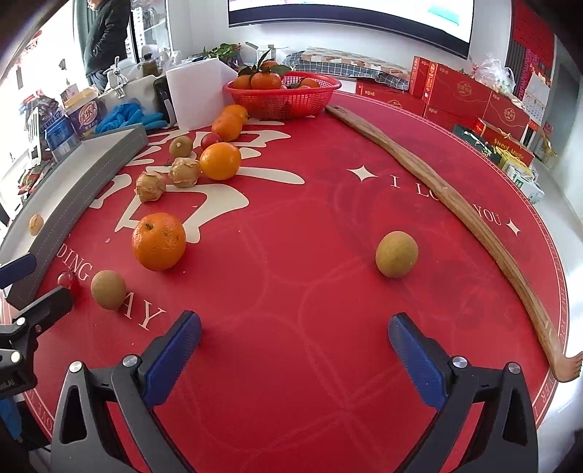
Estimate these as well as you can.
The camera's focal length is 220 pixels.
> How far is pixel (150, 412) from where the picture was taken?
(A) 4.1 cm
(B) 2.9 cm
A
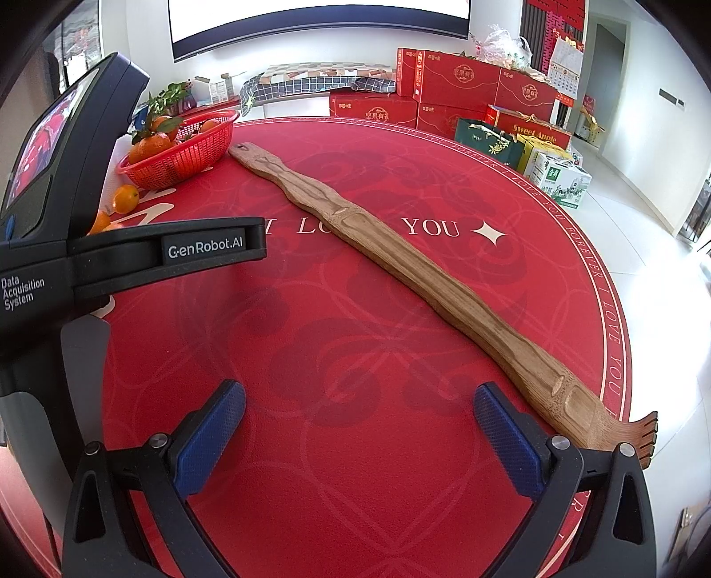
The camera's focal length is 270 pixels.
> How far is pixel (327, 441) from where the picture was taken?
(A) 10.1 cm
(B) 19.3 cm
A
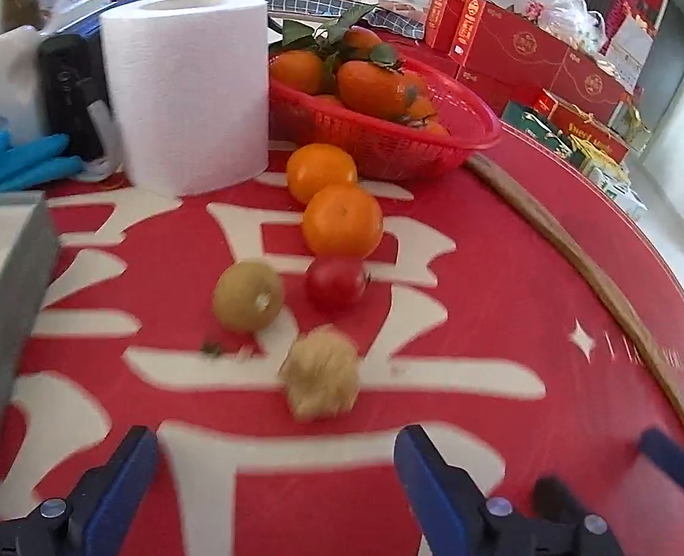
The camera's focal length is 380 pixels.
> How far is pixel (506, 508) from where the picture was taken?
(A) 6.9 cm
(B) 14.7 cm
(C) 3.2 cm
A
